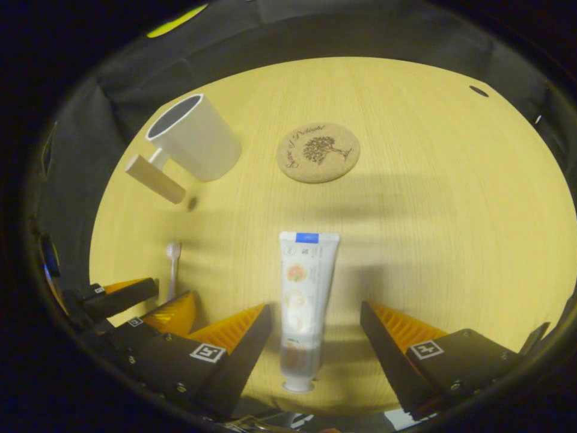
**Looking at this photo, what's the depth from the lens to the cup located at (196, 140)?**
0.165 meters

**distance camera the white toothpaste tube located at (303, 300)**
0.134 meters

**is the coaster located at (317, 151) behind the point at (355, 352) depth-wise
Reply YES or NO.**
YES

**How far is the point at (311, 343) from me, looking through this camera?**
0.120 meters

